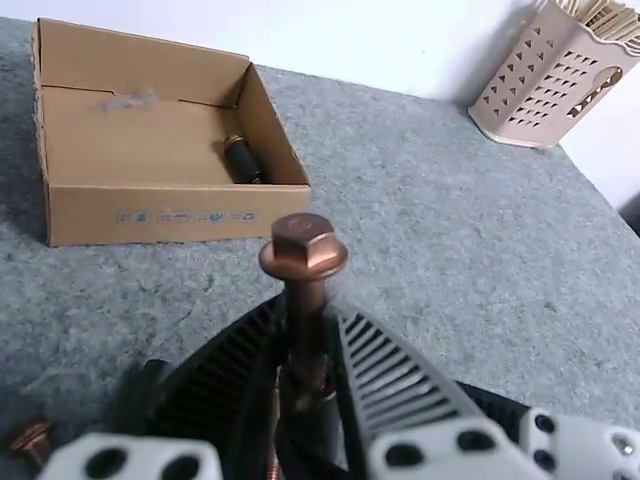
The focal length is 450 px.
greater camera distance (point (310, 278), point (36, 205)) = point (36, 205)
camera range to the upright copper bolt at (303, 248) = 102 millimeters
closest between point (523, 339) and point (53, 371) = point (53, 371)
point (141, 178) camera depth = 308 millimeters
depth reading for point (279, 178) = 331 millimeters
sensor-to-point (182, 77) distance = 357 millimeters
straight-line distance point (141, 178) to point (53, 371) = 141 millimeters
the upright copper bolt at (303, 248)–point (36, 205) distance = 231 millimeters
